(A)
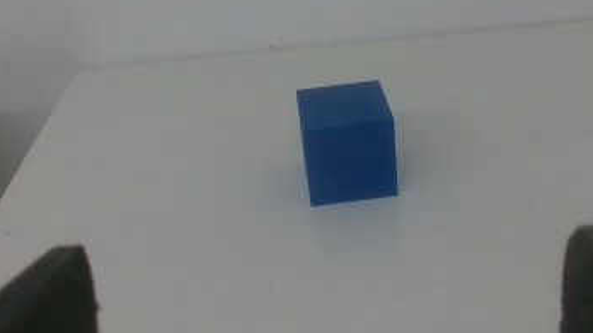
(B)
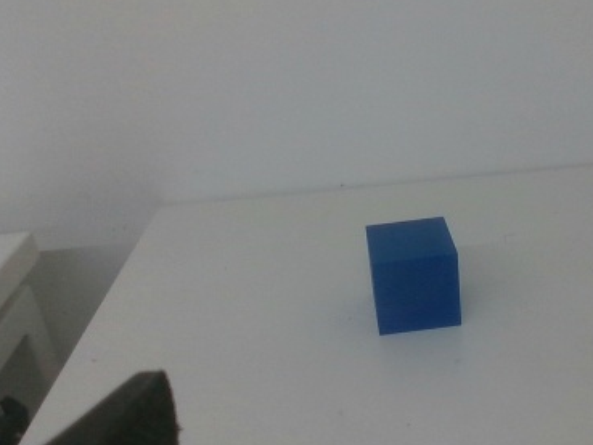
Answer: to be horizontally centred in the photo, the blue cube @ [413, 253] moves left.
